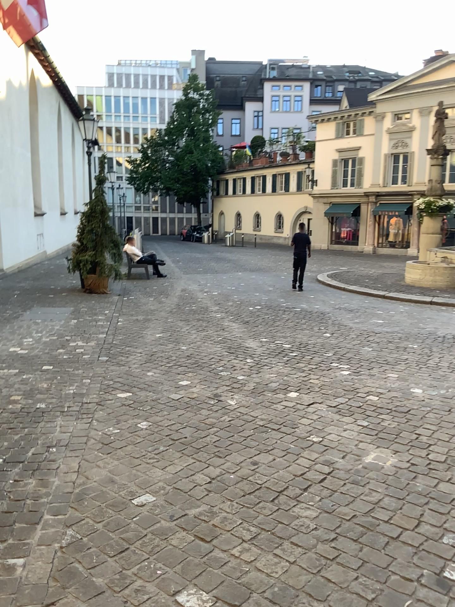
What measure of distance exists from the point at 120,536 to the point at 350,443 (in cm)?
158

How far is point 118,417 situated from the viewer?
3.55 meters

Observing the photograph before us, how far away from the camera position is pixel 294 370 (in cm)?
481

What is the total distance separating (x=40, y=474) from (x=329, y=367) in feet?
9.77

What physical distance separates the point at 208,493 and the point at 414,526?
3.16 feet

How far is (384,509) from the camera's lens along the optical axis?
7.76 feet

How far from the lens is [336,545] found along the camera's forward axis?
82.3 inches

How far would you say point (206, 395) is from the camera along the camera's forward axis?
406 cm

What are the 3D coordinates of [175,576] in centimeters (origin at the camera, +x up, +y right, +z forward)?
(-104, -19, 189)

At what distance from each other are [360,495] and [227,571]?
0.88 m

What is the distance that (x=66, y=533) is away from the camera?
7.05 ft

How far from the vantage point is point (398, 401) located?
155 inches

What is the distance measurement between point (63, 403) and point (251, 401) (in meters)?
1.43

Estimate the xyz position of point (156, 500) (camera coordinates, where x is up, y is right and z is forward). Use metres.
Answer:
(-0.98, -0.34, 2.43)

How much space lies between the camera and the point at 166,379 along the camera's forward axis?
4.49m

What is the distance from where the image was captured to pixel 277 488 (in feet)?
8.40

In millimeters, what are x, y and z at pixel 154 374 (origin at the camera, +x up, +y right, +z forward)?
(-713, -665, 4625)
